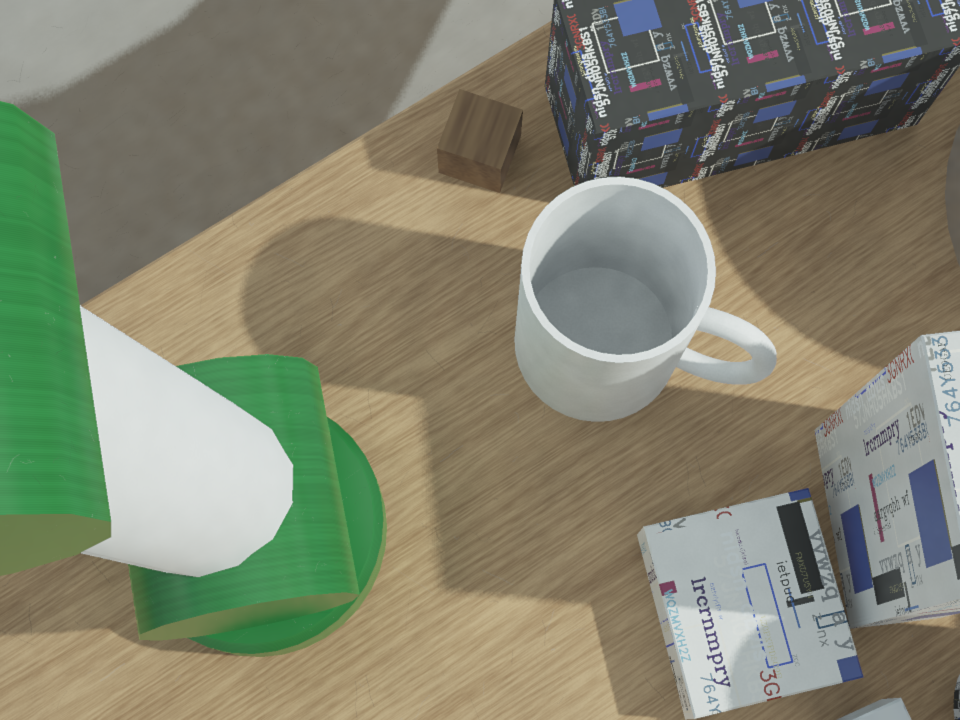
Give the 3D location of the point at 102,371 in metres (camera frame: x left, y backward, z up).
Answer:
(0.093, -0.368, -0.003)

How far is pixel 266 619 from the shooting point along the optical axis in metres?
0.59

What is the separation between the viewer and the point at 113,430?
1.232 ft

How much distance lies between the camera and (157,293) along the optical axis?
27.42 inches

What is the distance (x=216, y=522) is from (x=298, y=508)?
0.240 ft

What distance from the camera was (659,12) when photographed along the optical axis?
0.63 meters

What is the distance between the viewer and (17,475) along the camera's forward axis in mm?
296

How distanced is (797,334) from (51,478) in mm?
456

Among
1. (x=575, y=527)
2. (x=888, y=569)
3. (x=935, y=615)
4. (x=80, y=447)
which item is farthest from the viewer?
(x=575, y=527)

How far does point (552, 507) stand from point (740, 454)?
0.09 metres

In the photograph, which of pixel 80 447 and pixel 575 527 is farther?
pixel 575 527

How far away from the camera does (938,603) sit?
53.2 cm

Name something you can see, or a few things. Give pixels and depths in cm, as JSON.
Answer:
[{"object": "mug", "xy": [622, 301], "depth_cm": 69.2}]

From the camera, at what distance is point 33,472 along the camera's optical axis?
0.30m

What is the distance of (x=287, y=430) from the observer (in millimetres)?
555

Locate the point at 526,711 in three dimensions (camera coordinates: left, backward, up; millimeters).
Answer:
(-20, -651, -153)

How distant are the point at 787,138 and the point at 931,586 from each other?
23.7 cm

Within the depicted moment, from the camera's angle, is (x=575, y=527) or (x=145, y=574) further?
(x=575, y=527)
